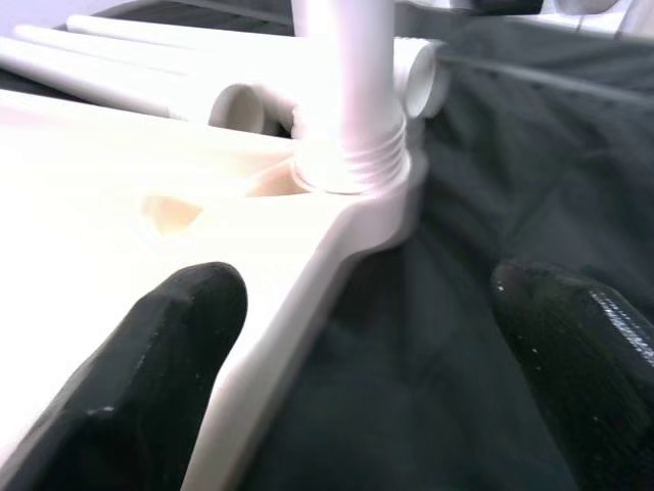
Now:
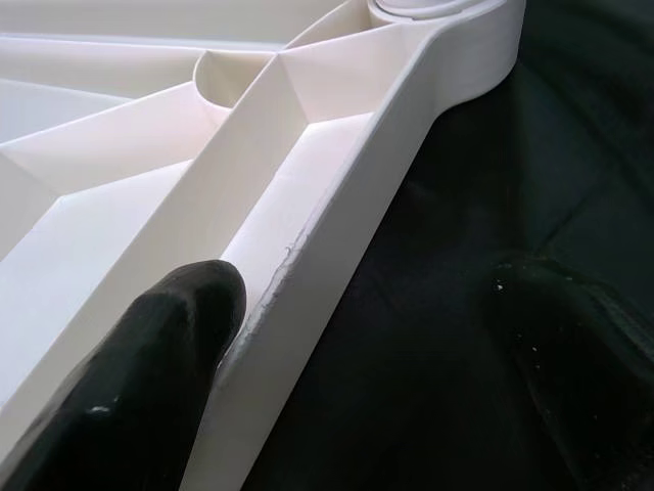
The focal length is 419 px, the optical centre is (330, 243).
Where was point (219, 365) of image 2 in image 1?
on the gripper
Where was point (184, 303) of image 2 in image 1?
on the gripper
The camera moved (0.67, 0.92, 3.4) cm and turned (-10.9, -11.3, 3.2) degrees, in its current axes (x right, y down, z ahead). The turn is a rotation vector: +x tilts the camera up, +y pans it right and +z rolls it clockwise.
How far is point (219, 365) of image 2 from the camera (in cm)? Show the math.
Match in image 1: it moves with the camera, so can't triangulate
Depth ~ 8.2 cm
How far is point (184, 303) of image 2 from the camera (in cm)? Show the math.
Match in image 1: it moves with the camera, so can't triangulate
Depth ~ 7.1 cm
